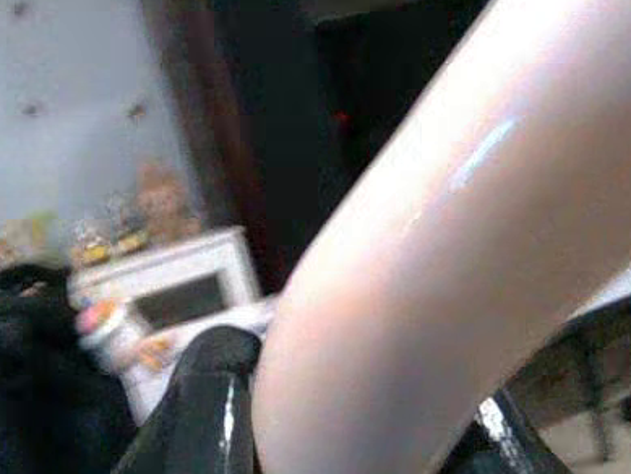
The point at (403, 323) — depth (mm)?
Approximately 58 mm.
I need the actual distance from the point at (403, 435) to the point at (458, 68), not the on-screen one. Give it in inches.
~1.4 in
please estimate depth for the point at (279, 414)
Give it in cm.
It's about 6.3 cm away.
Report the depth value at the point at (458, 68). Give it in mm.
The camera is 64 mm from the point at (458, 68).
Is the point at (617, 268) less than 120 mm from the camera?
yes
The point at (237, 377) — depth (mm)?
Roughly 69 mm.
